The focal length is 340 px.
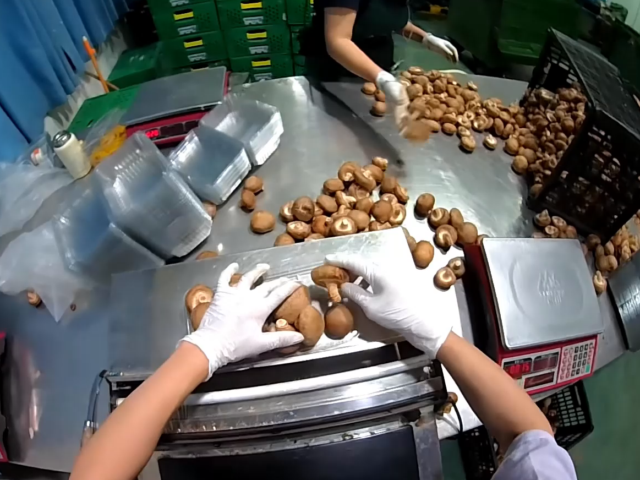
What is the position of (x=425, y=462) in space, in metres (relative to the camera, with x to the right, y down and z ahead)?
(0.174, 0.330, 0.417)

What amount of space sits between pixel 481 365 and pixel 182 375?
34.7cm

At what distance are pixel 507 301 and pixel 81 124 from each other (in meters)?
1.792

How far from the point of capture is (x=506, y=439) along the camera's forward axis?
326mm

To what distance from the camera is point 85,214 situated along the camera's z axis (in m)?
0.518

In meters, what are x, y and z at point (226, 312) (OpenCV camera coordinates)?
(-0.113, 0.088, 0.394)

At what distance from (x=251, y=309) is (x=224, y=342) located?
5.4 centimetres

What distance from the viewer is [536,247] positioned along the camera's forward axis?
0.600 m

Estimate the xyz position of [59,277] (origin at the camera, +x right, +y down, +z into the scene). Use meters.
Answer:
(-0.558, 0.068, 0.568)

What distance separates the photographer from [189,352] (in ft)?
1.126

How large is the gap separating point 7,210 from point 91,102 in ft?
2.954

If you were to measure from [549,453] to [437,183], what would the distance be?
686 millimetres

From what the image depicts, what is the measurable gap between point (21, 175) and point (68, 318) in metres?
0.514

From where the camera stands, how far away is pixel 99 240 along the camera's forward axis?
49.0cm

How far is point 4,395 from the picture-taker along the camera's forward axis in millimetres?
468

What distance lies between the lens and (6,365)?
0.511 m

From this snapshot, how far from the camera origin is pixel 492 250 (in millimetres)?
592

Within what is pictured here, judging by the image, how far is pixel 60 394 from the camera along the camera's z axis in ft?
1.647
